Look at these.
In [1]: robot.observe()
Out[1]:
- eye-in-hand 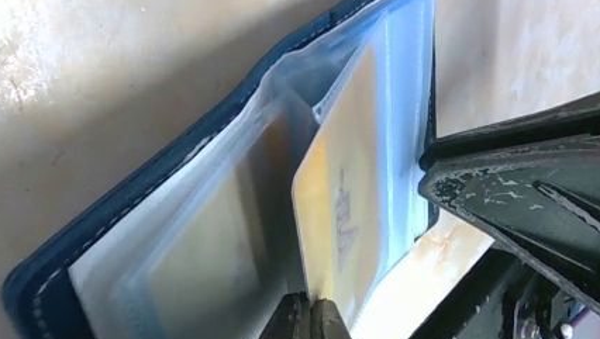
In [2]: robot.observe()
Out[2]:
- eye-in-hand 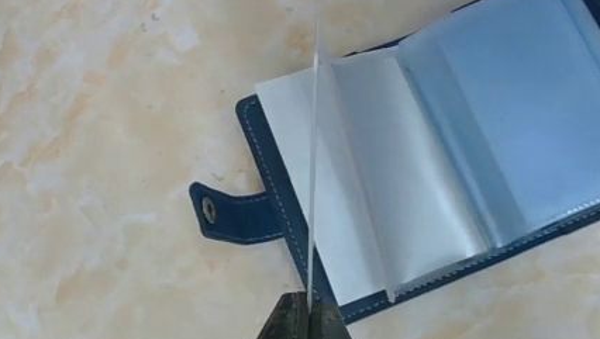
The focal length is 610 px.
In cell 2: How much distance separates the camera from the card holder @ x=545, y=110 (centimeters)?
23.8 centimetres, roughly.

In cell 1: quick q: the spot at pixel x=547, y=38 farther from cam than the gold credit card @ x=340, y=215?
Yes.

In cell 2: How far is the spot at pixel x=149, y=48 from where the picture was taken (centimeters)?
I'd say 30.0 centimetres.

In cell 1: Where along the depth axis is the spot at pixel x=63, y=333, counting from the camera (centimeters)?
I'd estimate 11.7 centimetres.

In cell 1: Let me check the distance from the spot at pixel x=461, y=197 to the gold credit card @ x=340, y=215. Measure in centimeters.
Best guess: 5.3 centimetres.

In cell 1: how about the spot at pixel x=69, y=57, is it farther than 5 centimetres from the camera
Yes.

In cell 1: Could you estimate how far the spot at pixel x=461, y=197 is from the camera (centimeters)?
Estimated at 19.3 centimetres.

